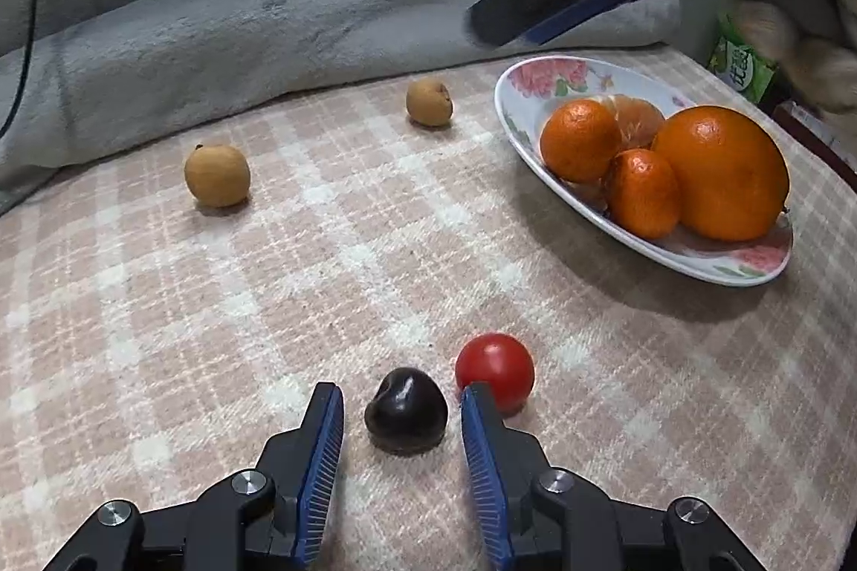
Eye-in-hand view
which way does the red cherry tomato at x=495, y=371 need to move to get to the flowered plate at x=738, y=260? left or right?
Answer:
Right
Toward the flowered plate at x=738, y=260: must the dark cherry shift left or right in the frame?
Answer:
Right
Quick check: is the dark cherry narrow enough for fingers that open to 2 in?
Answer:
Yes
With respect to the image's vertical axis, is the dark cherry displaced down or up from the flowered plate at x=738, y=260?
Answer:
Down
On screen, relative to the flowered plate at x=738, y=260, is the red cherry tomato at x=495, y=371 up or down?
Answer:
Down
